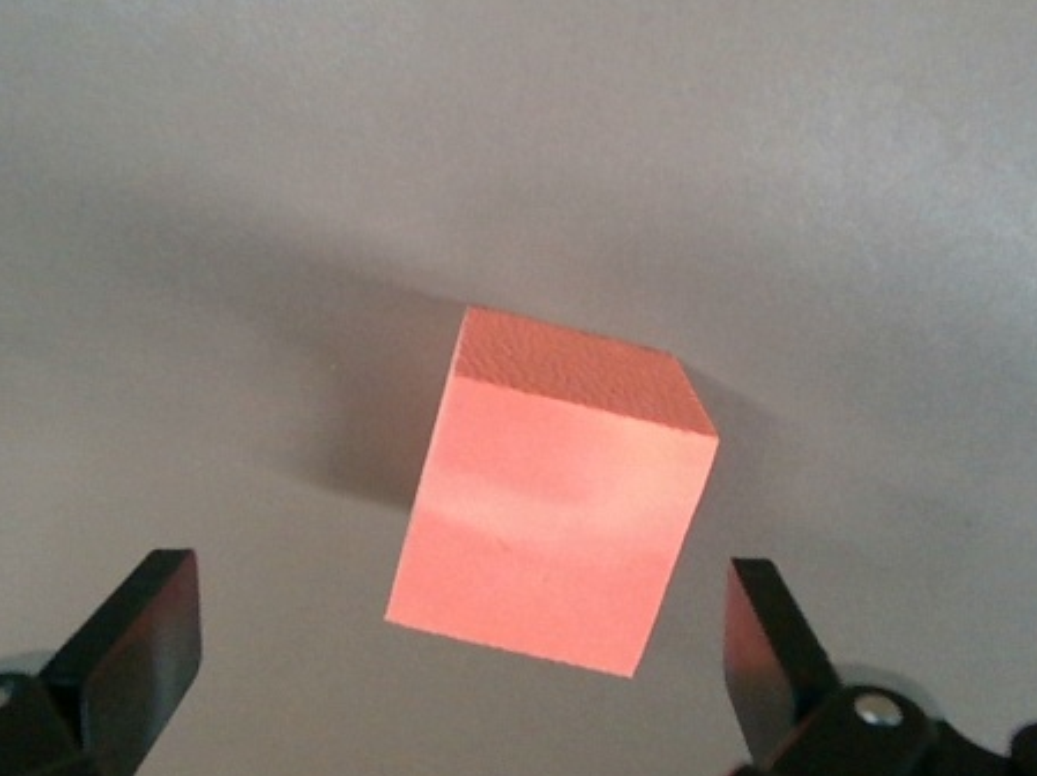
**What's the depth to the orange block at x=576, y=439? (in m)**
roughly 0.193 metres

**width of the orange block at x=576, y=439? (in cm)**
roughly 5.9 centimetres

